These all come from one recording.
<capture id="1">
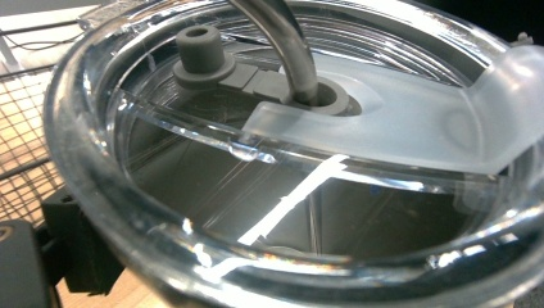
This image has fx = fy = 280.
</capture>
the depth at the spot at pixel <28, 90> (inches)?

approx. 14.5 inches

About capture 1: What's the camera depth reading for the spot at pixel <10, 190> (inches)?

approx. 10.3 inches

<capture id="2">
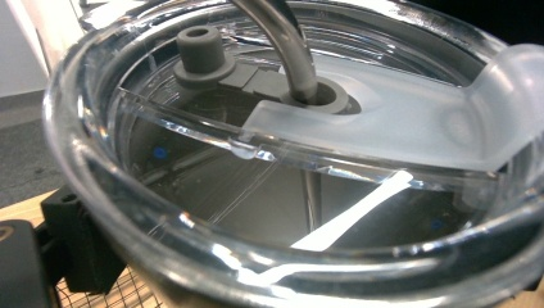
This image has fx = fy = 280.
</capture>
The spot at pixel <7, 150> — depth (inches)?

approx. 44.5 inches

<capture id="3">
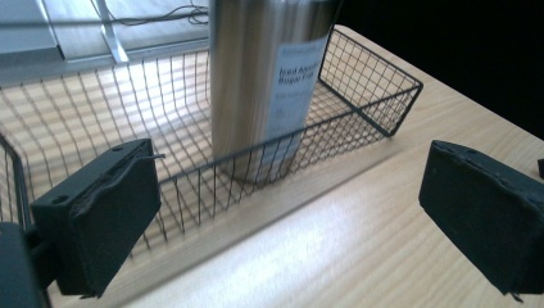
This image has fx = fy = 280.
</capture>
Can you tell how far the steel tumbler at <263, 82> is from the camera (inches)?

approx. 7.5 inches

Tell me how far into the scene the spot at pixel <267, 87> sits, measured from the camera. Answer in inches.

approx. 7.6 inches

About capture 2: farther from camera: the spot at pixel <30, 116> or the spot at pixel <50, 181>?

the spot at pixel <30, 116>

